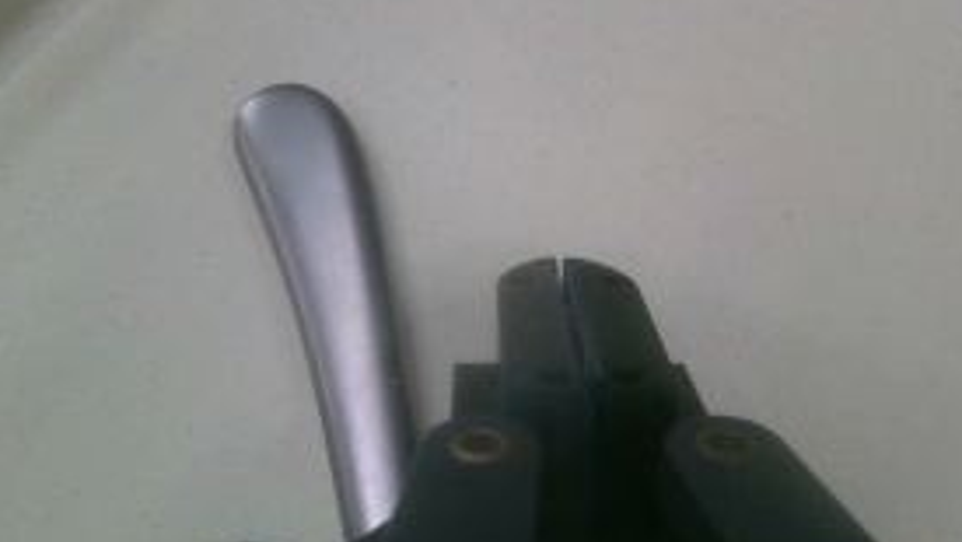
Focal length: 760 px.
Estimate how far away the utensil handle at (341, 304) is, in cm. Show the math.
Actual size ≈ 1.5 cm
Edges: (297, 317), (391, 291)
Size in pixels = √((391 − 297)² + (317 − 291)²) = 98 px
Depth = focal length × actual size ÷ size in pixels = 760 × 1.5 ÷ 98 = 11.6 cm
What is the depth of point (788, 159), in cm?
13.1
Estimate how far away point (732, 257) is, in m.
0.12
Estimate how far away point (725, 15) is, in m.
0.14
